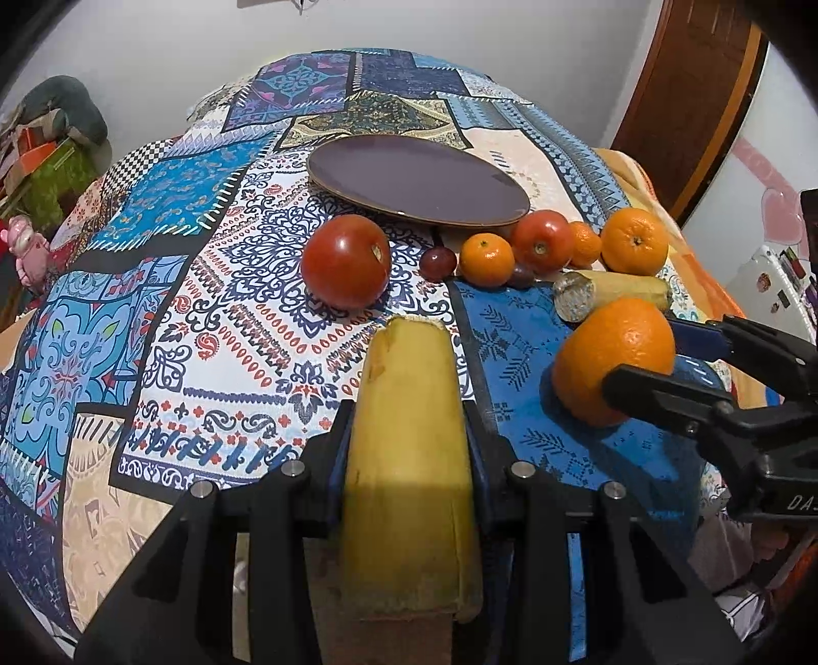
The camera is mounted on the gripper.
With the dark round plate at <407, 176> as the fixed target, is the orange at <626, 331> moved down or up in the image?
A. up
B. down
A

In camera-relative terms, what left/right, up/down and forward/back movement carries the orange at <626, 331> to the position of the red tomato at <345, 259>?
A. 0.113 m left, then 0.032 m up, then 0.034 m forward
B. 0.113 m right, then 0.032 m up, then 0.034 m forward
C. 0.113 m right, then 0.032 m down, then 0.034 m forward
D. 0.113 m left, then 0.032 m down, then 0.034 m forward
A

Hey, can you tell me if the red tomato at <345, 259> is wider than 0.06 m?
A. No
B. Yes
A

